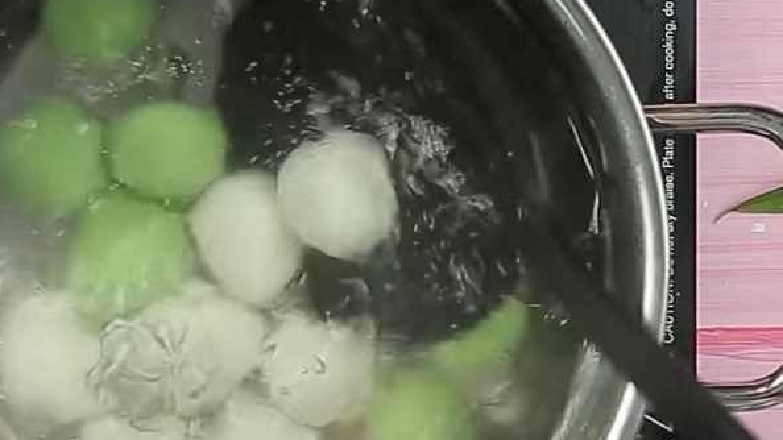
width of the green glutinous rice ball near (127, 256)? Roughly is fine.

3 centimeters

What's the distance to the green glutinous rice ball near (127, 256) from the camera position? Roughly is fine.

56 centimeters

